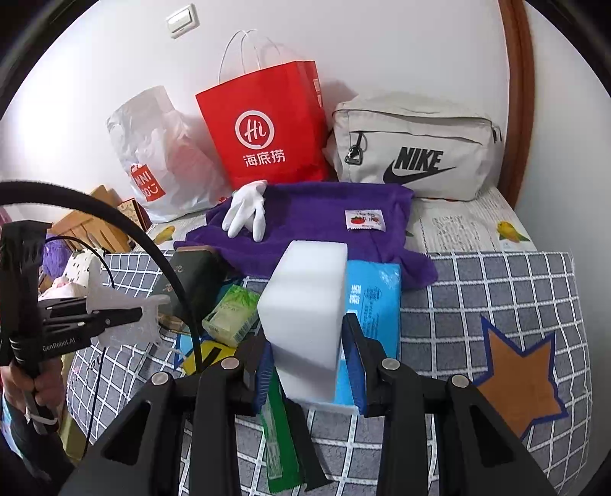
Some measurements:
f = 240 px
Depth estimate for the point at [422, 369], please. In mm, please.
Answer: approx. 206 mm
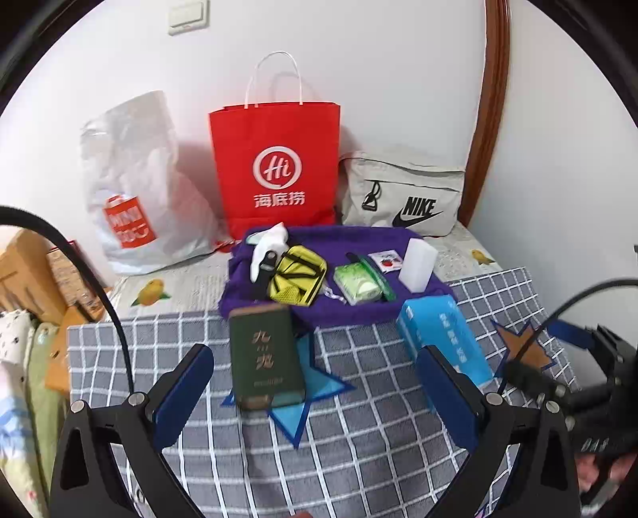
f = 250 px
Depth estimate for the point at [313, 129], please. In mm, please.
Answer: approx. 365 mm
